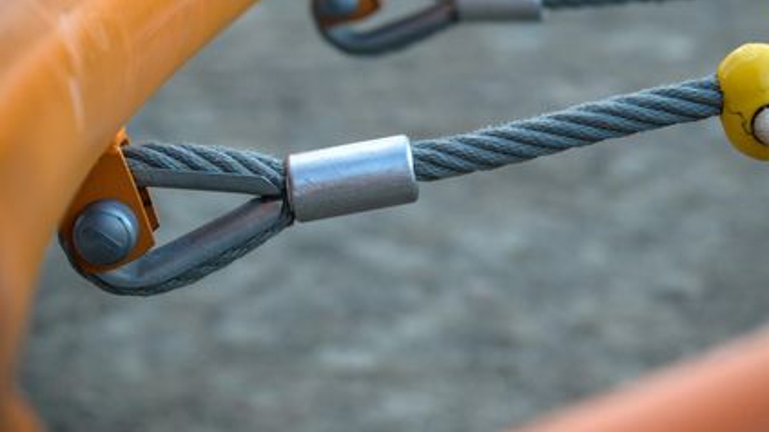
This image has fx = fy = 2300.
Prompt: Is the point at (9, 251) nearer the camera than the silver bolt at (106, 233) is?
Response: yep

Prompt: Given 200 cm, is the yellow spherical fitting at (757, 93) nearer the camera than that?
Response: yep

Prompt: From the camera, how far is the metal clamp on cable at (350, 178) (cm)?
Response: 81.5

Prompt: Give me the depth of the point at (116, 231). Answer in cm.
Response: 82.3

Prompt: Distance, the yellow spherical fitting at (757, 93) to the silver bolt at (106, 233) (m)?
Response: 0.238

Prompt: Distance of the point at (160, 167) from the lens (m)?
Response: 0.840

